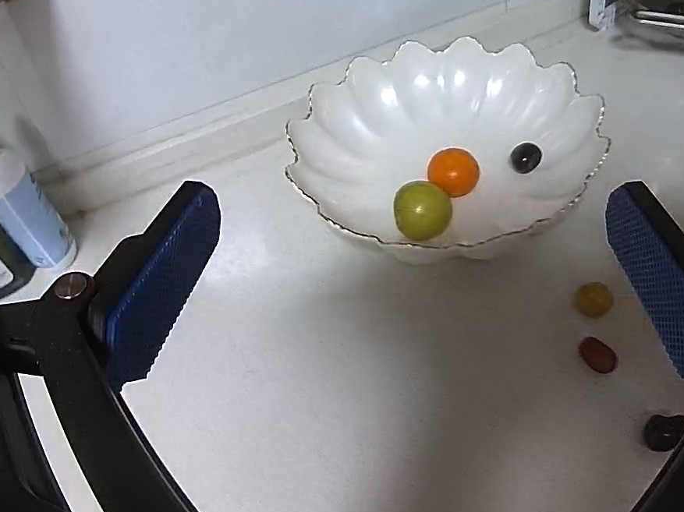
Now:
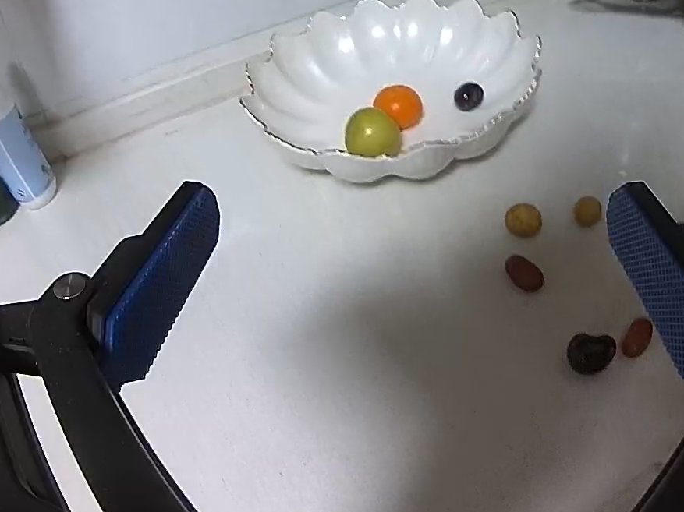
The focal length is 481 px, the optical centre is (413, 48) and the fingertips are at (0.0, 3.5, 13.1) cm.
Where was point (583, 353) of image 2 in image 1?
[661, 435]
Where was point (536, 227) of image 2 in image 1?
[607, 307]
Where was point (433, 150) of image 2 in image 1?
[507, 240]
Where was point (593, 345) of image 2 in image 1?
[669, 427]
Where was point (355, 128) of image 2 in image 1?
[404, 205]
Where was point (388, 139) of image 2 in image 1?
[440, 214]
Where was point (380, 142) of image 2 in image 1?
[433, 219]
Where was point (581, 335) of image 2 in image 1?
[656, 417]
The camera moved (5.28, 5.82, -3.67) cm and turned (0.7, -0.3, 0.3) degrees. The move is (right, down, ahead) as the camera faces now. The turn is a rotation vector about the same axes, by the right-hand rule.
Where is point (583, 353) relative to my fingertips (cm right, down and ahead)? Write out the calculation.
Match in image 1: (661, 435)
Lens distortion: too large to triangulate
Depth ≈ 22.0 cm
Right of the camera ≈ 9.7 cm
Down from the camera ≈ 17.3 cm
Offset = (right, down, depth) - fingertips = (9.7, 17.3, 22.0) - (0.0, 3.5, 13.1) = (9.7, 13.8, 8.9) cm
Would closing now pinch that exact spot? no
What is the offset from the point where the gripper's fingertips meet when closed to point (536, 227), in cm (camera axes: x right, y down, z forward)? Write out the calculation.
Match in image 1: (607, 307)
Lens distortion: too large to triangulate
Depth ≈ 32.3 cm
Right of the camera ≈ 8.9 cm
Down from the camera ≈ 13.0 cm
Offset = (right, down, depth) - fingertips = (8.9, 13.0, 32.3) - (0.0, 3.5, 13.1) = (8.9, 9.5, 19.2) cm
Would closing now pinch that exact spot? no
